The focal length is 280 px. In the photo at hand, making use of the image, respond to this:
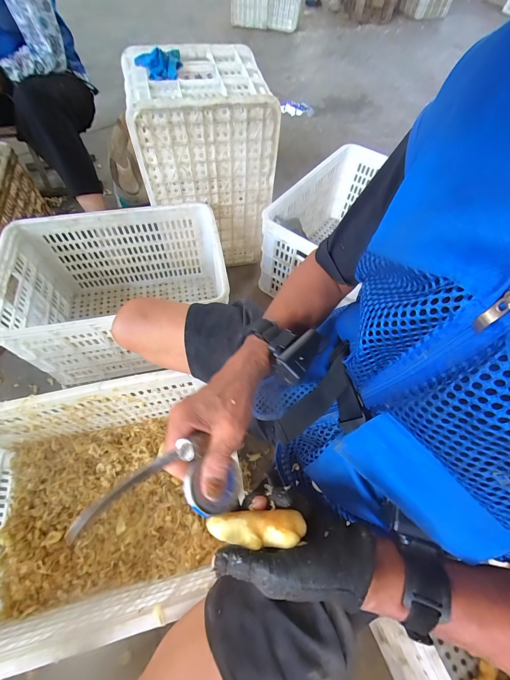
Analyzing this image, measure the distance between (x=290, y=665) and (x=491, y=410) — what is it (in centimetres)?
32.7

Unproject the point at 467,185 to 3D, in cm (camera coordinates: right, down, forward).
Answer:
(13.2, -9.5, 17.5)

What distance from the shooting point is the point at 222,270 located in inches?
27.43

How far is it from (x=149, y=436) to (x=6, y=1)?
110.2 centimetres

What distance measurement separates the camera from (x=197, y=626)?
0.321 metres

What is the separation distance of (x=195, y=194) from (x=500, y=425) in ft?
2.681

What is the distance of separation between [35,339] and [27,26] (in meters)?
0.835

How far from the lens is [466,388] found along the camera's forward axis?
0.566 feet

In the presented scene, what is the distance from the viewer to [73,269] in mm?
863

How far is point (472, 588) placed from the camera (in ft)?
0.795

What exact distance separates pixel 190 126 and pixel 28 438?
0.791 meters

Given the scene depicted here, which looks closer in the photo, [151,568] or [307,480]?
[307,480]

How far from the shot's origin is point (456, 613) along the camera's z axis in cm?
23.0

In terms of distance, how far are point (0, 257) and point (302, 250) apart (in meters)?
0.729

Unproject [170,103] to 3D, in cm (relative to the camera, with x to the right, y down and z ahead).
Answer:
(-17.9, -49.8, 59.6)

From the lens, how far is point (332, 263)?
345mm

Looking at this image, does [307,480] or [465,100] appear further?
[307,480]

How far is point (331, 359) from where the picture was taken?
1.159 feet

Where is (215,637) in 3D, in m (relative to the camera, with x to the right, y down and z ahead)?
(-0.043, 0.320, 0.304)

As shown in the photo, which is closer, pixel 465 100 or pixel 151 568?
pixel 465 100

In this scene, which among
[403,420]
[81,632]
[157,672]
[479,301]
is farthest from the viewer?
[81,632]

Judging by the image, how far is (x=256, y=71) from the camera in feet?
2.344

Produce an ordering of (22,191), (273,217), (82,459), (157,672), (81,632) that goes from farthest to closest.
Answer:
(22,191) > (273,217) > (82,459) > (81,632) > (157,672)
